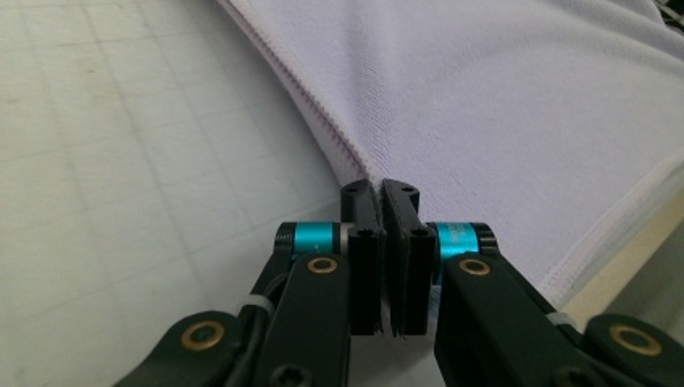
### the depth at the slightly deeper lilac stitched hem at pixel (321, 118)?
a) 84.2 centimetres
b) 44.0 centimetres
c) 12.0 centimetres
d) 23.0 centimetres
c) 12.0 centimetres

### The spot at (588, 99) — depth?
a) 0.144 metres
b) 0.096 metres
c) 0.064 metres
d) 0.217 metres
d) 0.217 metres

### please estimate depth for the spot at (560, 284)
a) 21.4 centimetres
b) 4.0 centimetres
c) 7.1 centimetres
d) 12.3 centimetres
d) 12.3 centimetres

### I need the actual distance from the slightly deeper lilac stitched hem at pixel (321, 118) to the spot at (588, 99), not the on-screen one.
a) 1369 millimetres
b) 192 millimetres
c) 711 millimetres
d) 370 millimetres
b) 192 millimetres

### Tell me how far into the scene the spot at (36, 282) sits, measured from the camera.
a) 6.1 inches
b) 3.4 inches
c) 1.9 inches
b) 3.4 inches

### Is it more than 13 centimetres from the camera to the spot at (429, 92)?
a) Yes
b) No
a) Yes

